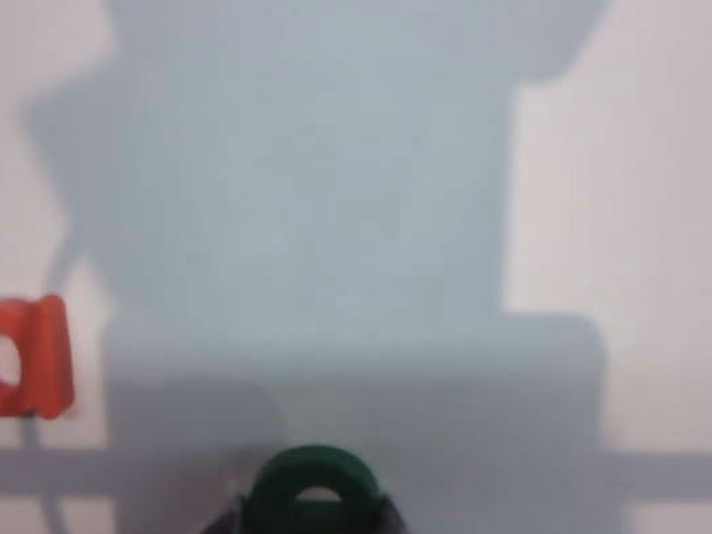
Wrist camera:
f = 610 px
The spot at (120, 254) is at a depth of 112 mm.
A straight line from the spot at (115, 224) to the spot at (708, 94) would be 106 mm long.
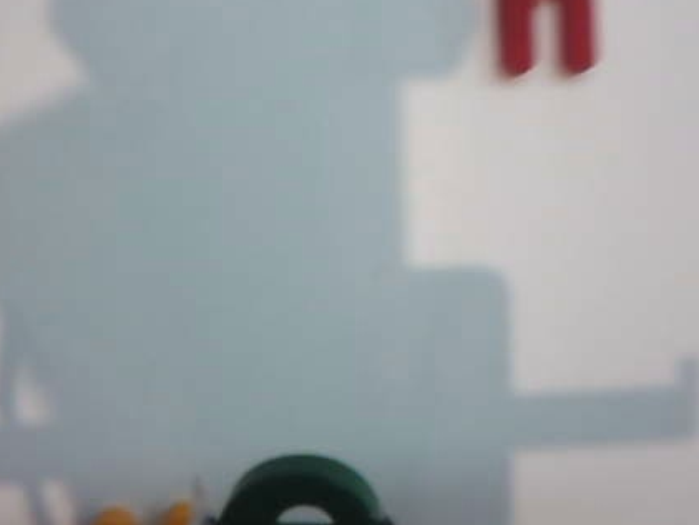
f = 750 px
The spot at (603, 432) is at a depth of 179 mm.
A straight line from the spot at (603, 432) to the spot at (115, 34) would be 141 mm long.
